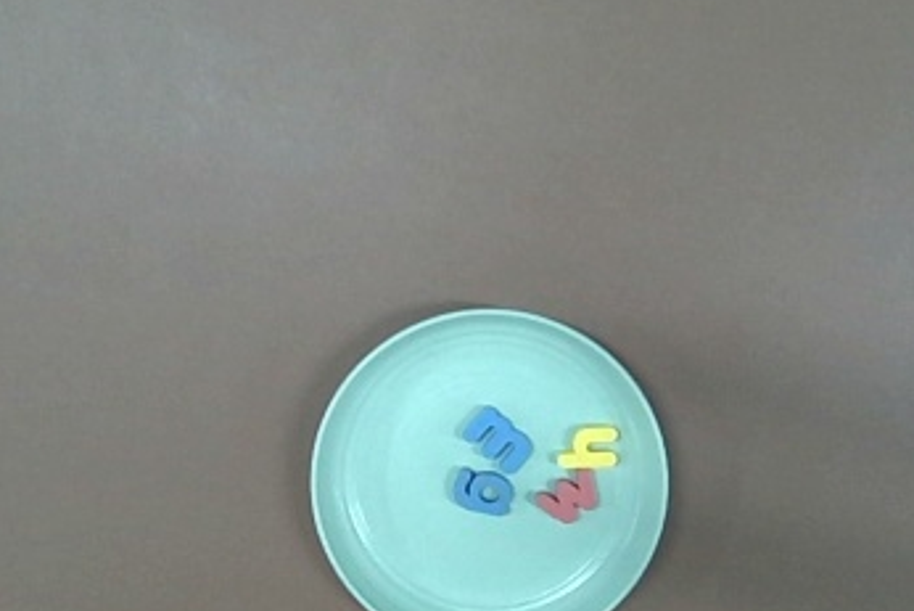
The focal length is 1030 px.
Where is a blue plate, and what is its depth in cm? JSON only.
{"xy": [490, 548], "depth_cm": 60.0}
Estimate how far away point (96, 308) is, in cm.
58.5
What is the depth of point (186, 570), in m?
0.607
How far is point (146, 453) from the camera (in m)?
0.597
